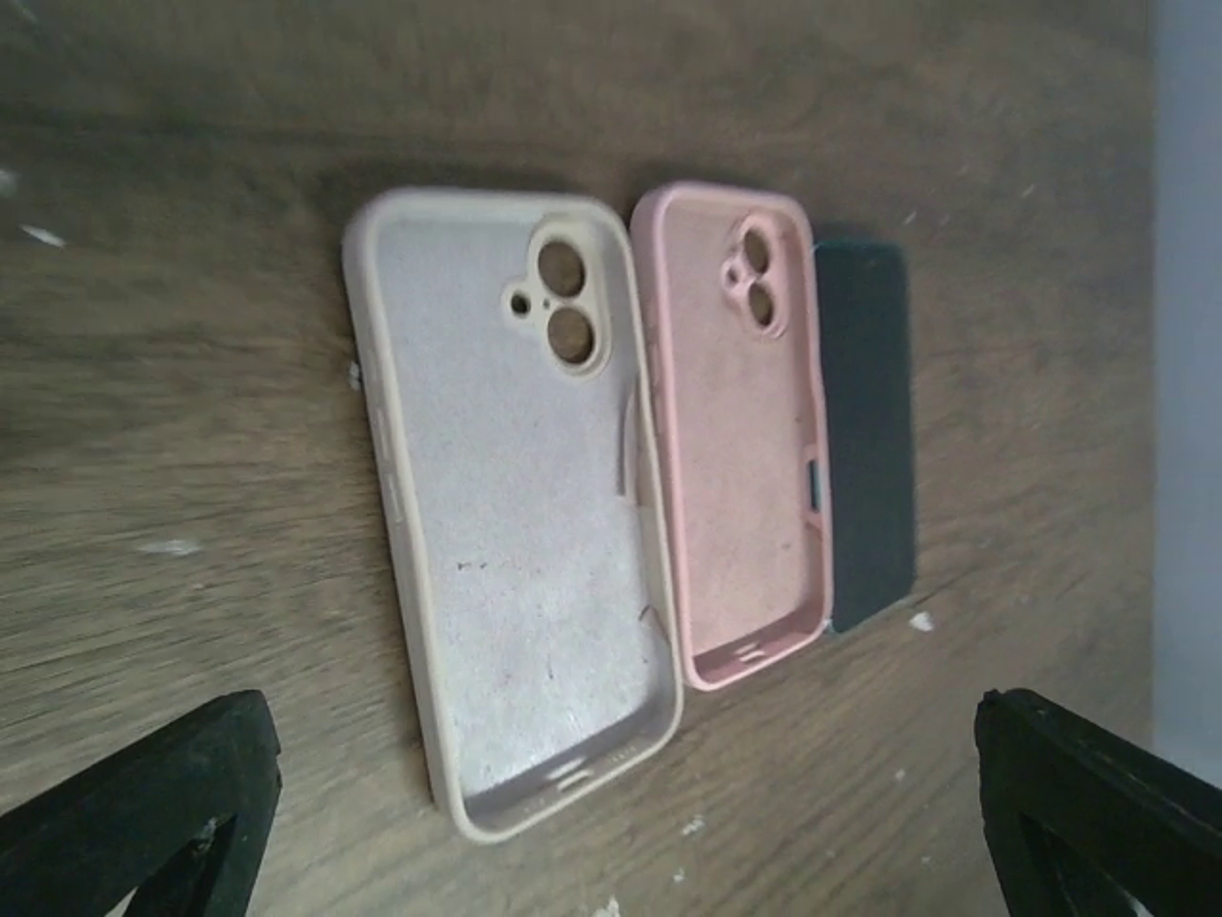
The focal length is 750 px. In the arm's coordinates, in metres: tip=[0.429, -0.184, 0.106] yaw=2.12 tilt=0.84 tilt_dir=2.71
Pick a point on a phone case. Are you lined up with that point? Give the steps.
Phone case: pixel (516, 449)
Spot straight below the gripper: (339, 625)
Gap right in the picture ≈ 0.045 m
Gap up in the picture ≈ 0.038 m
Picture right, in the arm's axes = (cos(yaw), sin(yaw)) = (cos(2.12), sin(2.12)) = (-0.522, 0.853)
Picture up, in the arm's axes = (-sin(yaw), cos(yaw)) = (-0.853, -0.522)
Move = gap right × picture right + gap up × picture up = 0.045 × (-0.522, 0.853) + 0.038 × (-0.853, -0.522) = (-0.056, 0.019) m
New position = tip + move = (0.429, -0.184) + (-0.056, 0.019) = (0.373, -0.165) m
Length of the move = √((-0.056)² + 0.019²) = 0.059 m
Lined up (within 0.02 m)? 0.059 ≥ 0.02, so no
